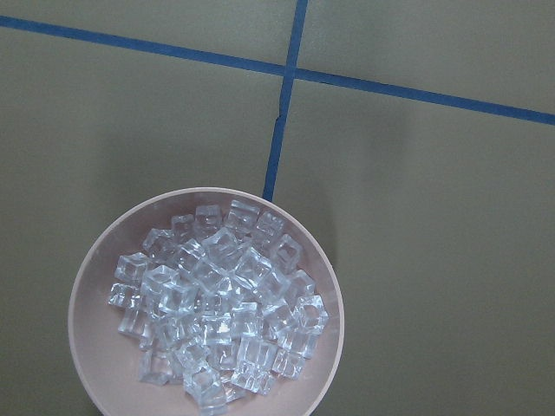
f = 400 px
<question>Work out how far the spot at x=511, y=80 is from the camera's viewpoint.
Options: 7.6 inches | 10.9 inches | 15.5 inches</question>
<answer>15.5 inches</answer>
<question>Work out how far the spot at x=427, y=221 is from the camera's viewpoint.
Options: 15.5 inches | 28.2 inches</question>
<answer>15.5 inches</answer>
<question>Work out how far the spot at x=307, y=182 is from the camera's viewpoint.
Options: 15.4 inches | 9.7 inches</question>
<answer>15.4 inches</answer>
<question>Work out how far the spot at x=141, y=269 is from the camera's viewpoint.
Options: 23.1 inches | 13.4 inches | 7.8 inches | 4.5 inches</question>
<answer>13.4 inches</answer>
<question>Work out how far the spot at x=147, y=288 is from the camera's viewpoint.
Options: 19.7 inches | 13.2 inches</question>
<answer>13.2 inches</answer>
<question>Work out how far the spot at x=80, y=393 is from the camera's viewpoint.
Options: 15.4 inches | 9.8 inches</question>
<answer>15.4 inches</answer>
